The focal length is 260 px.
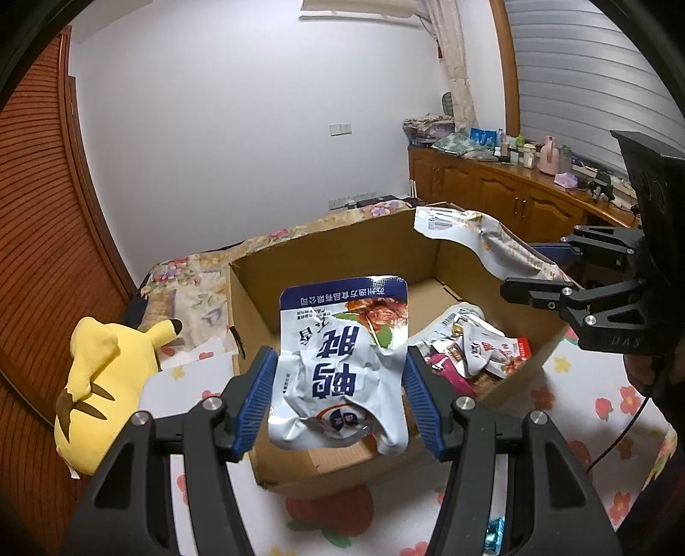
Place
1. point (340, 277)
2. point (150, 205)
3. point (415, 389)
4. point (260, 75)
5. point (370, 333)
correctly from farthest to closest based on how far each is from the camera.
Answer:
point (150, 205) > point (260, 75) > point (340, 277) > point (370, 333) > point (415, 389)

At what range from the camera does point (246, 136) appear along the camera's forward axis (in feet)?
4.997

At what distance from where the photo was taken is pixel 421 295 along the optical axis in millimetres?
372

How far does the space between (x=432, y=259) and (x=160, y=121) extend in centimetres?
191.0

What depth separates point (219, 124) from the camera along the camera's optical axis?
1400 mm

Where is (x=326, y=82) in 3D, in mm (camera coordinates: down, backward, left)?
(-1434, -1477, 99)

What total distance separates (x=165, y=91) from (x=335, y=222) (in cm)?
152.3

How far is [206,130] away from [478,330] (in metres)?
1.892

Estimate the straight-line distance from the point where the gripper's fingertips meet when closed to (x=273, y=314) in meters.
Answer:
0.212

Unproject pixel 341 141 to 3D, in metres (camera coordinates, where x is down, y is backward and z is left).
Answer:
(-1.068, -1.781, -0.009)

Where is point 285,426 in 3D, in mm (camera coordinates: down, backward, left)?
(59, -95, 23)

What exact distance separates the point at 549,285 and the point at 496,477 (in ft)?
0.607

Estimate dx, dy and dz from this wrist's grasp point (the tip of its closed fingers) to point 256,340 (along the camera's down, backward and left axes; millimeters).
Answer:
(21, -113, 82)

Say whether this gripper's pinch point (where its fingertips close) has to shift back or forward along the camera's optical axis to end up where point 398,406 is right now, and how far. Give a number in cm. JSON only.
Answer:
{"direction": "back", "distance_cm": 3.6}

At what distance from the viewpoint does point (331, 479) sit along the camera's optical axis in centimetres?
11.4

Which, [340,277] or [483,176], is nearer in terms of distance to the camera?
[340,277]

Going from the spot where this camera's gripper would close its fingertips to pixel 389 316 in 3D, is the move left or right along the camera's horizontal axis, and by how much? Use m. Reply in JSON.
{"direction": "right", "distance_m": 0.022}

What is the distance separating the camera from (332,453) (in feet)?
0.690

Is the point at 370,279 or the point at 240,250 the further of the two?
the point at 240,250

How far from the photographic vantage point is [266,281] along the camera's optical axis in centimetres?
29.8

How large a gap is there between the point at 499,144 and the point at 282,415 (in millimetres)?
1994

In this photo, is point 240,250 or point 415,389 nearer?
point 415,389

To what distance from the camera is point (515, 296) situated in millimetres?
142

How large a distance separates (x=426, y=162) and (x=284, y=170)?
108.0cm

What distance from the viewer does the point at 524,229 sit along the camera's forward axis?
1175 mm

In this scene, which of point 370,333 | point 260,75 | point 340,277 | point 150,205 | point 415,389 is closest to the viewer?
point 415,389

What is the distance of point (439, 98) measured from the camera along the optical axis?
69.31 inches
